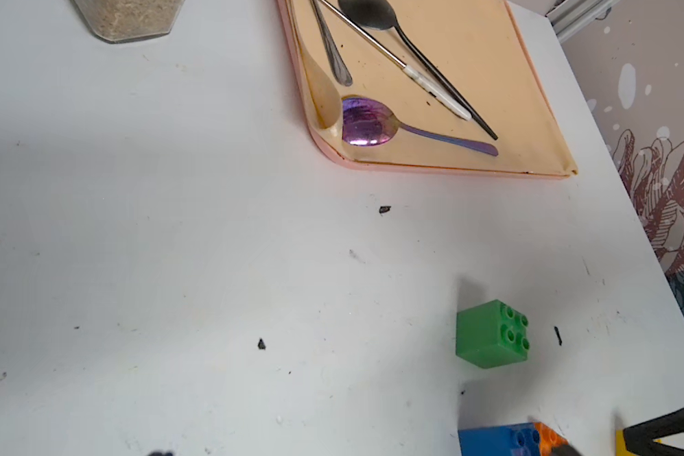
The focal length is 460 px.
- camera depth of the green brick at (492, 327) (inches): 12.6
- width across the green brick at (492, 327) (inches): 1.9
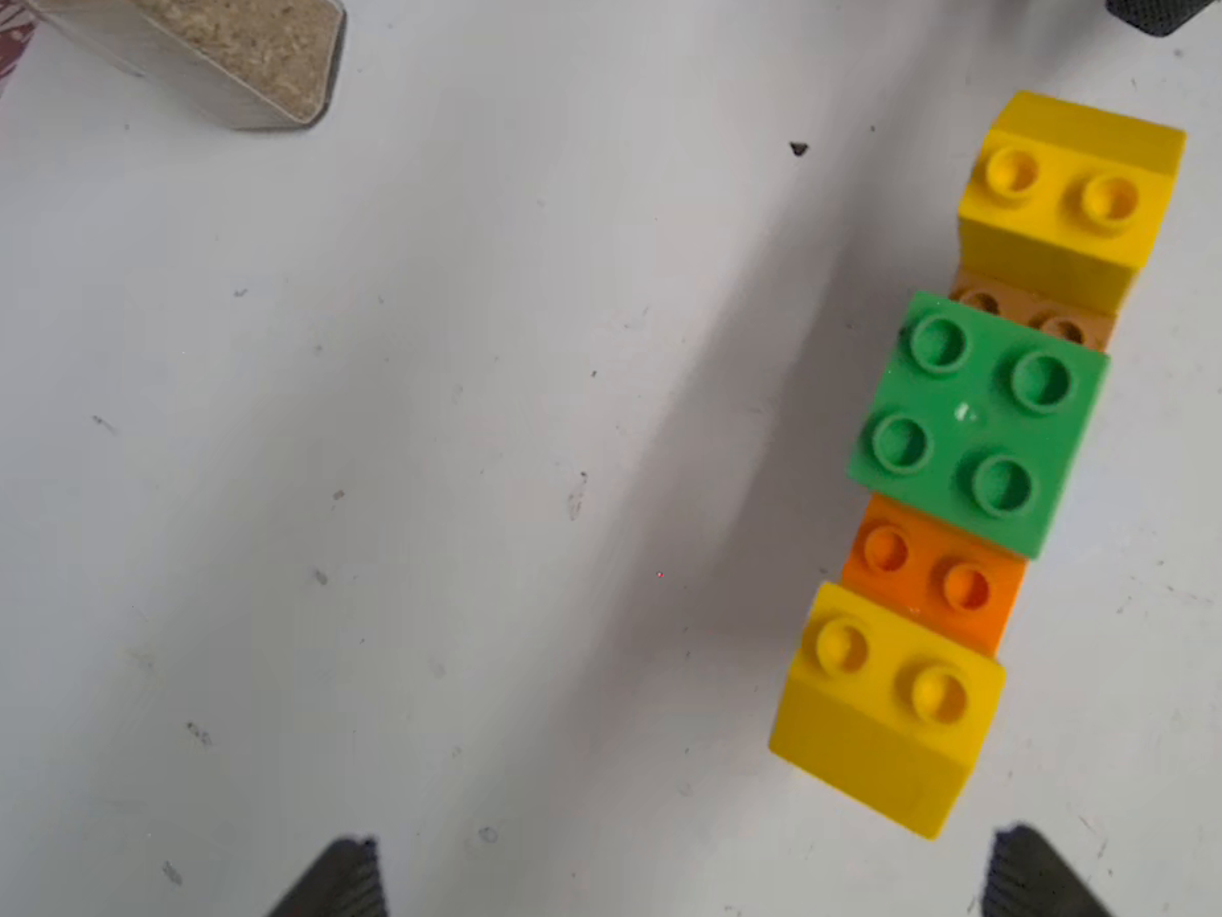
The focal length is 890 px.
- camera depth of the small yellow brick at (890, 700) (inches): 5.6
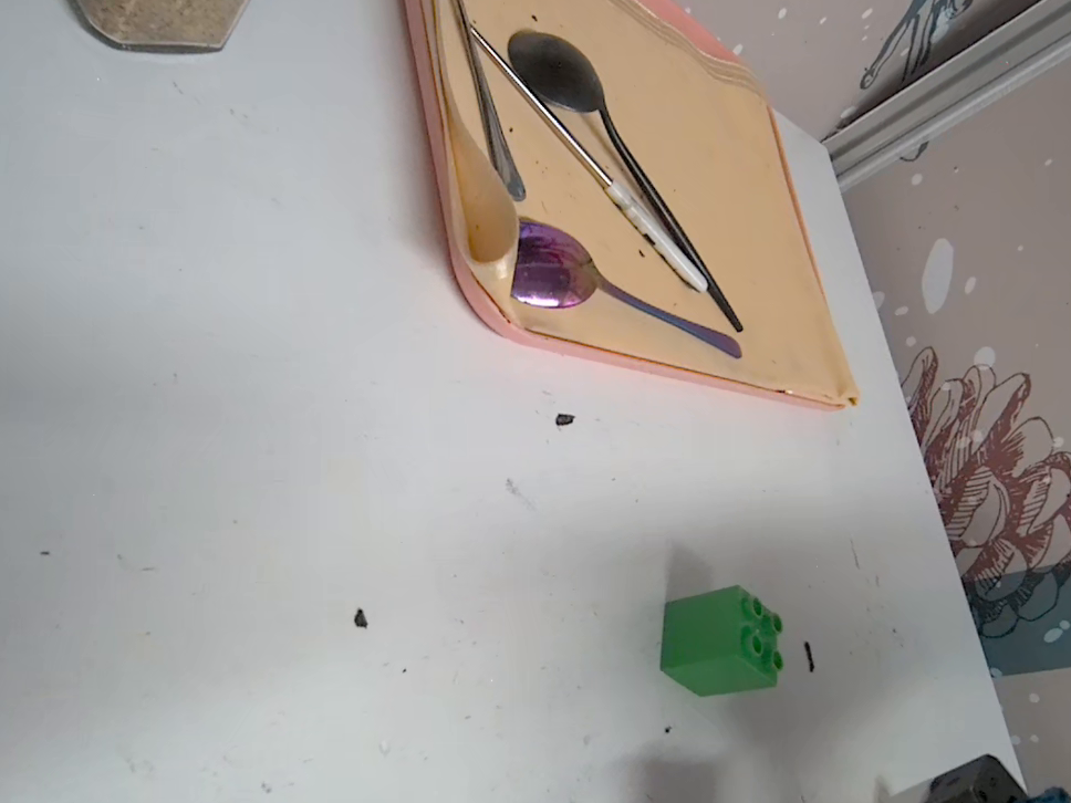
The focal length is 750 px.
- camera depth of the green brick at (721, 656) (inches): 12.2
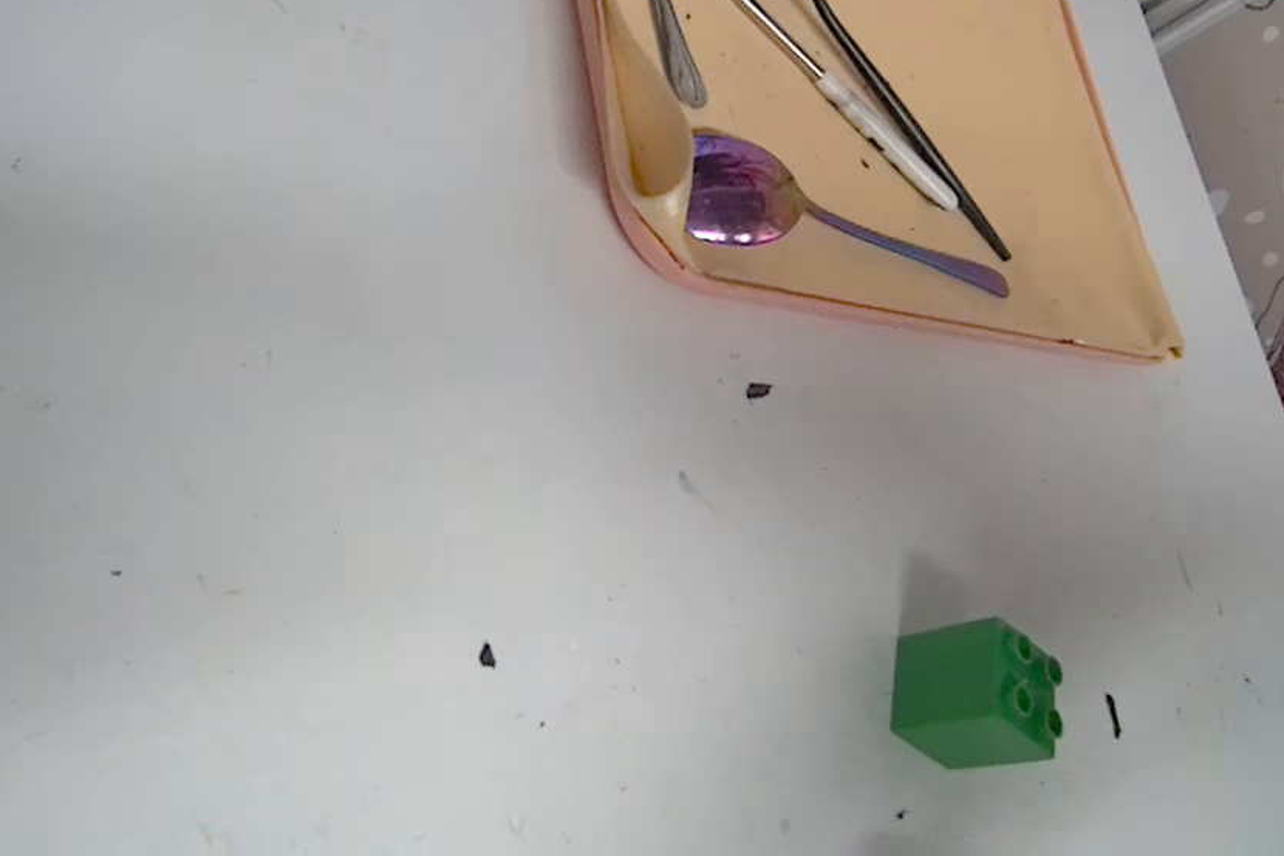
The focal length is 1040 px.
- camera depth of the green brick at (980, 677) (inches): 12.7
